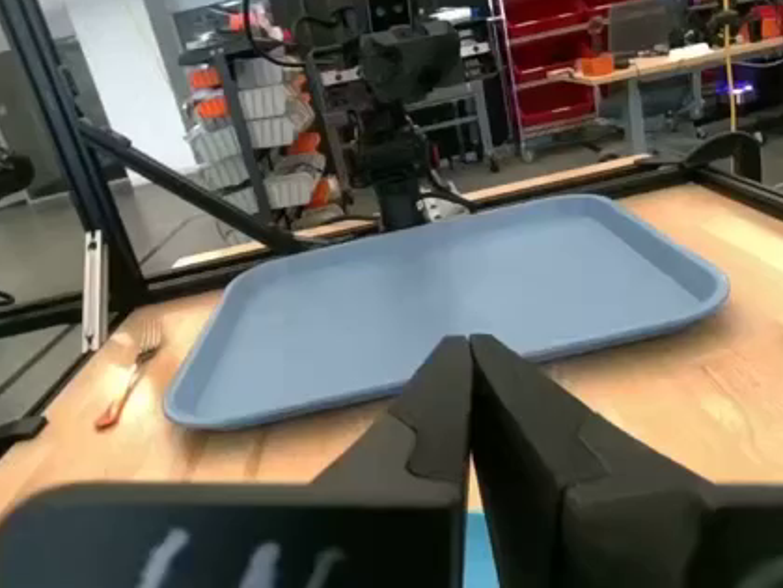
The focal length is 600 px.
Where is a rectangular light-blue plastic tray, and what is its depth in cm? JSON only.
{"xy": [549, 273], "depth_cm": 56.8}
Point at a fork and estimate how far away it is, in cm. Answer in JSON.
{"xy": [151, 329], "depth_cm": 65.9}
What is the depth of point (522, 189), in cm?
79.9
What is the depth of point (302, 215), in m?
2.94
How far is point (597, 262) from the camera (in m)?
0.57
